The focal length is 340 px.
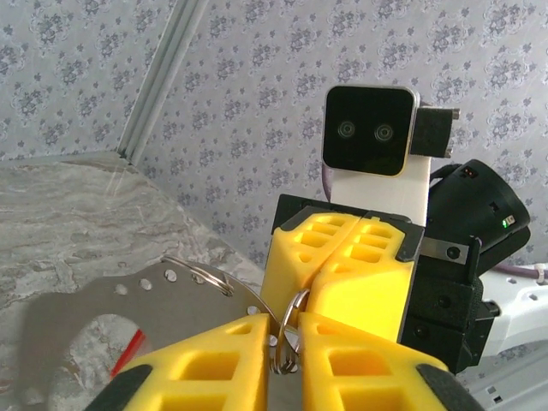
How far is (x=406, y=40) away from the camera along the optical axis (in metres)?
0.607

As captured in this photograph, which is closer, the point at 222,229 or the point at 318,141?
the point at 318,141

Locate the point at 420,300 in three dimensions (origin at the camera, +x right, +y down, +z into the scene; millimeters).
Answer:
(66, 44, 155)

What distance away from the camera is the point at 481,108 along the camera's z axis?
1.938 feet

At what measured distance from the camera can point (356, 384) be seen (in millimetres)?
59

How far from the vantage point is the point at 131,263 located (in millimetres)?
532

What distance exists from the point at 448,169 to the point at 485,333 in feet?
0.427

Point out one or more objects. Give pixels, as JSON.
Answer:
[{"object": "flat silvery plate", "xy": [128, 295]}]

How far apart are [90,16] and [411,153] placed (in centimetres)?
63.3

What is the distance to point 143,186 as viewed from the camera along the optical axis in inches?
28.69

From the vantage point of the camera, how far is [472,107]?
595 millimetres

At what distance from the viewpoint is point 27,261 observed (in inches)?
17.23

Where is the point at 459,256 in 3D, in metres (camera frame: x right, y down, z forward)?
(0.085, 0.024, 0.157)

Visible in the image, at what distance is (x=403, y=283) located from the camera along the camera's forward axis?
10.4 centimetres

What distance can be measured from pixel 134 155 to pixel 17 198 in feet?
1.175

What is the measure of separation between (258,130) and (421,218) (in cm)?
60.3

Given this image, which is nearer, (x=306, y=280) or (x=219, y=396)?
(x=219, y=396)

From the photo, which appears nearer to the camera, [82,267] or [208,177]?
[82,267]
